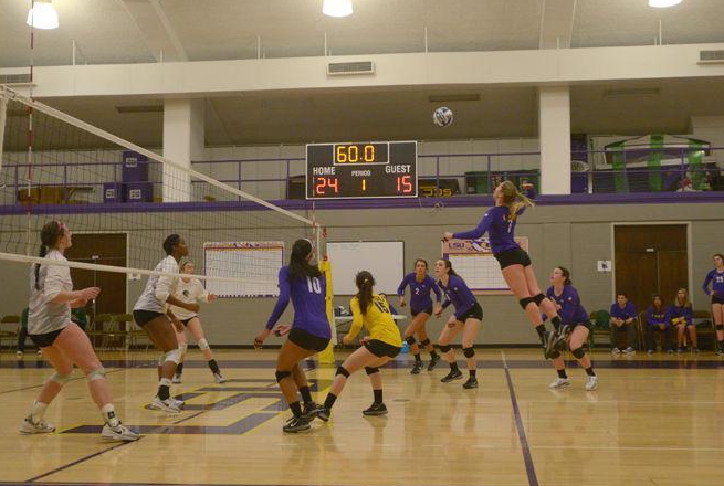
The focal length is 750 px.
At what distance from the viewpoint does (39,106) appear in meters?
5.74

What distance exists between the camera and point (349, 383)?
9.74 meters

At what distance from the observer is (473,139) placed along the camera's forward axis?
70.7 feet

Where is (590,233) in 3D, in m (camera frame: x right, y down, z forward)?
(5.04, -0.21, 16.53)

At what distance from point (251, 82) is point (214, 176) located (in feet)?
14.8

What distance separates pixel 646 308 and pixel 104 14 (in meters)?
13.8

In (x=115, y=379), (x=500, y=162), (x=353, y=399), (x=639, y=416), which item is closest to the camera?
(x=639, y=416)

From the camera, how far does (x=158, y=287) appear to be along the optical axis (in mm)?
7055

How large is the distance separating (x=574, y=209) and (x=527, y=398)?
9173mm

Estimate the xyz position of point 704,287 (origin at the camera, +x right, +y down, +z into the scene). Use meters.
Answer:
(7.02, 0.92, 15.39)

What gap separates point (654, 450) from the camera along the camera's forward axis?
5.24m

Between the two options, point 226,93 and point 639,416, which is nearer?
point 639,416

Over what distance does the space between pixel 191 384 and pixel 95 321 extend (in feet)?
28.1

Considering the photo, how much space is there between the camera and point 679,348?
1541 centimetres

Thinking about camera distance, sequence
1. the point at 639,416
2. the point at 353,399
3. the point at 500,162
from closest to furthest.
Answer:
the point at 639,416 < the point at 353,399 < the point at 500,162

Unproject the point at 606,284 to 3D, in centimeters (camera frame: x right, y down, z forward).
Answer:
(537, 91, 1652)

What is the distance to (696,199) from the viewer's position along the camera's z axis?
1623 centimetres

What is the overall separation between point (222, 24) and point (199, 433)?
13.2m

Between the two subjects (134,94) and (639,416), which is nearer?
(639,416)

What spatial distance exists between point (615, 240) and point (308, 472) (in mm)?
13476

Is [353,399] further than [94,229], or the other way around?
[94,229]

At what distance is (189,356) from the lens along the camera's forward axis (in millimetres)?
15471

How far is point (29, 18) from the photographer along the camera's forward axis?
16.2 m
